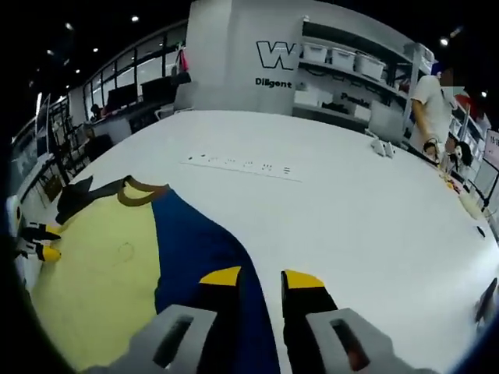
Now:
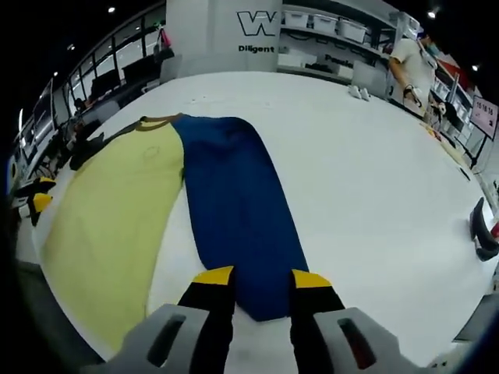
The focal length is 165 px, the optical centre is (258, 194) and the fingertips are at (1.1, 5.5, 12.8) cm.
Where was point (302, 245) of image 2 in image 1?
out of view
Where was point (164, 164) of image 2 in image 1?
[137, 278]
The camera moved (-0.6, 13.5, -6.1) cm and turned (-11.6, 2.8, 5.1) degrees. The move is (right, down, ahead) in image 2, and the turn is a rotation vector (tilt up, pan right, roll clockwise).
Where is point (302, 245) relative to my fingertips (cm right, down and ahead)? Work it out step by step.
In image 1: out of view, so can't triangulate
Depth by eye ≈ 14.5 cm
Right of the camera ≈ 4.1 cm
Down from the camera ≈ 4.7 cm
From the fingertips = (right, down, depth) − fingertips = (4.1, 4.7, 14.5) − (1.1, 5.5, 12.8) = (3.0, -0.8, 1.7) cm
Would the fingertips close on that exact spot? no
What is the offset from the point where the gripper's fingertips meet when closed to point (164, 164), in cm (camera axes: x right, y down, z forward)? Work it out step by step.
In image 1: (137, 278)
Lens distortion: too large to triangulate
Depth by eye ≈ 20.7 cm
Right of the camera ≈ -13.7 cm
Down from the camera ≈ -4.3 cm
From the fingertips = (right, down, depth) − fingertips = (-13.7, -4.3, 20.7) − (1.1, 5.5, 12.8) = (-14.8, -9.8, 7.9) cm
Would the fingertips close on that exact spot? no
